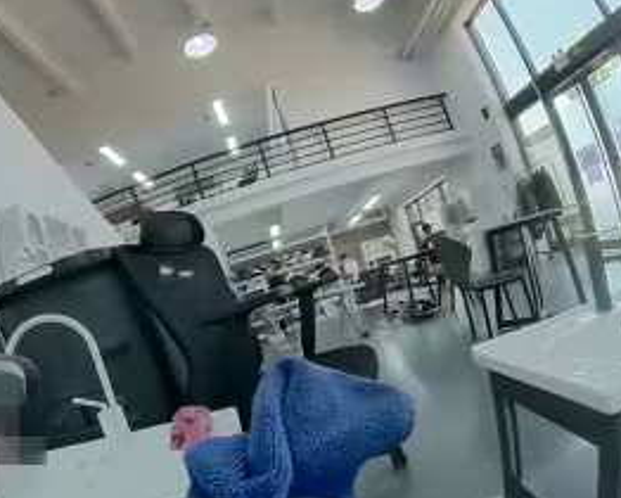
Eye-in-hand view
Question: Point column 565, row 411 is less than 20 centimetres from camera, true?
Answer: No

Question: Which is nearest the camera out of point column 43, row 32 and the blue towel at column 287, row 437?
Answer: The blue towel at column 287, row 437

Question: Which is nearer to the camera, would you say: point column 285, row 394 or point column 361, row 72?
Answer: Point column 285, row 394

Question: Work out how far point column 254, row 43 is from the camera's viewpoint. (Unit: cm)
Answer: About 623.1 centimetres

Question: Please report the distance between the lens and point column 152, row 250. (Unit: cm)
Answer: About 111.0 centimetres

